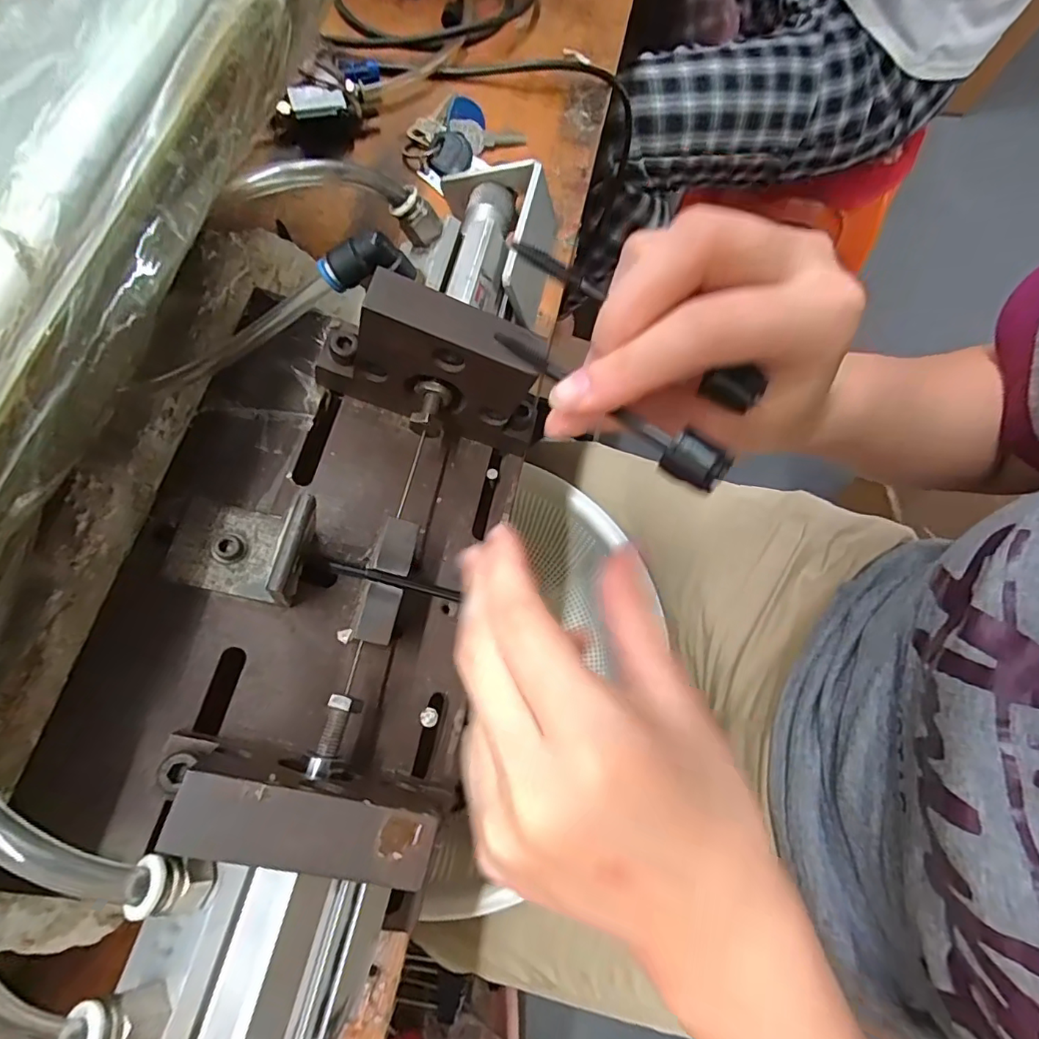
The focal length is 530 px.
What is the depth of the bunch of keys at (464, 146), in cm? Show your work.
Opposite edges: (431, 188), (521, 134)
True size ≈ 7.4 cm
Size in the image = √((521 - 431)² + (188 - 134)²) = 105 px
Depth = focal length × true size / size in the image = 530 × 7.4 / 105 = 37.4 cm
